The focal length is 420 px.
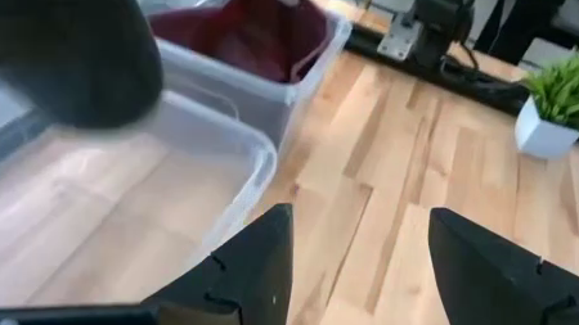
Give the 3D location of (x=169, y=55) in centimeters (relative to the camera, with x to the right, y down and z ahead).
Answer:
(-12.8, -11.5, 46.0)

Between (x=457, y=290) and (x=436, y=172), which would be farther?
(x=436, y=172)

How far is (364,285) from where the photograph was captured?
43.7 cm

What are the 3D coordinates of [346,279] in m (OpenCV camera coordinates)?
(0.061, 0.123, 0.439)

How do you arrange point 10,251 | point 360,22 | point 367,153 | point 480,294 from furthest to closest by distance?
point 360,22
point 367,153
point 10,251
point 480,294

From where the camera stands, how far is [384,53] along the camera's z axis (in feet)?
2.423

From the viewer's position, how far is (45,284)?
0.381m

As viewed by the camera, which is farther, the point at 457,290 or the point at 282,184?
the point at 282,184

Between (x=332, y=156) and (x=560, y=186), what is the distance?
0.383 metres

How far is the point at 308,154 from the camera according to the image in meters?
0.566

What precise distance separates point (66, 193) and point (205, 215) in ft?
0.464

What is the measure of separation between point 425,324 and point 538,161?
414 millimetres

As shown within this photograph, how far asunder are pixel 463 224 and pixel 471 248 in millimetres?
14

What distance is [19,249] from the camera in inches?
15.69

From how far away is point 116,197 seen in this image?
0.460 m

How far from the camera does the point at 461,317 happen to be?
8.6 cm

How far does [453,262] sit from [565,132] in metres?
0.689

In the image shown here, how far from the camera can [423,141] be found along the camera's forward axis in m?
0.639

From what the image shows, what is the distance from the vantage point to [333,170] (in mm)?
553

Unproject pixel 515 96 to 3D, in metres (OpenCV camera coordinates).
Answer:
(0.423, -0.123, 0.740)

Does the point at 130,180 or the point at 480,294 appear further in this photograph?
the point at 130,180

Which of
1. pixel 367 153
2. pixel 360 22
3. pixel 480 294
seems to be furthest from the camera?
pixel 360 22

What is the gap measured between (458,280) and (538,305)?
27 mm
